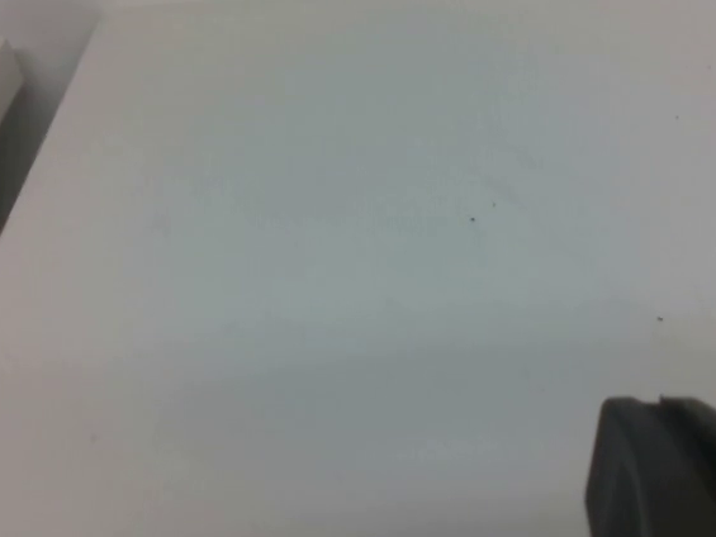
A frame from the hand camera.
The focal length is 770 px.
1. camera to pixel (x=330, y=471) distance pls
around 10.3 in
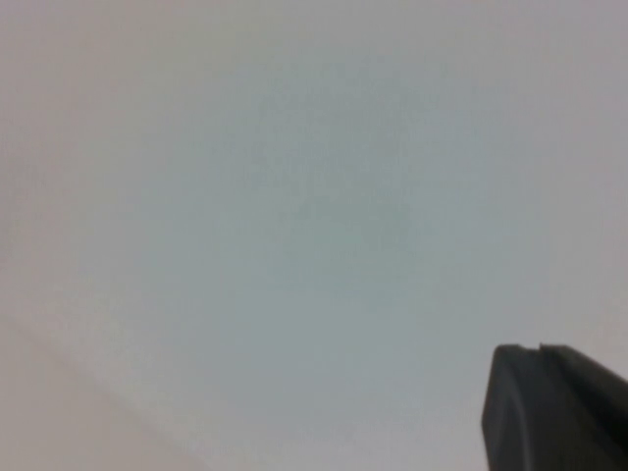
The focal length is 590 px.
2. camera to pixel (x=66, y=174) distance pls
around 19.9 in
